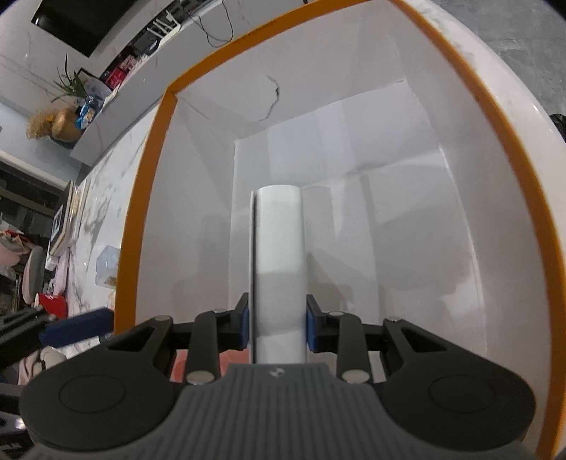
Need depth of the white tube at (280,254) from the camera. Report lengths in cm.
About 12.7 centimeters

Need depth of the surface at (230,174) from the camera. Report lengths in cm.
About 28.4 centimeters

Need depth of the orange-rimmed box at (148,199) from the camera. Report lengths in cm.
About 20.9 centimeters

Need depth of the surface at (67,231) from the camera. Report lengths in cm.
About 58.3 centimeters

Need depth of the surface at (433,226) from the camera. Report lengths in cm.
About 16.2 centimeters

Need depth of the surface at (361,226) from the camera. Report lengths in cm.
About 19.3 centimeters

